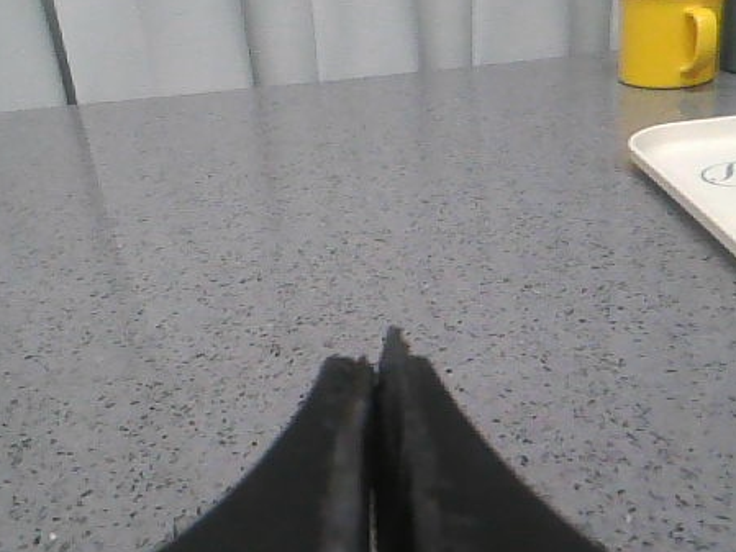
The spot at (717, 488) has a depth from the camera of 0.22m.
In this image, the depth of the spot at (533, 239) is roughly 0.36m.
The distance between the lens and the spot at (535, 330) is 0.30m.
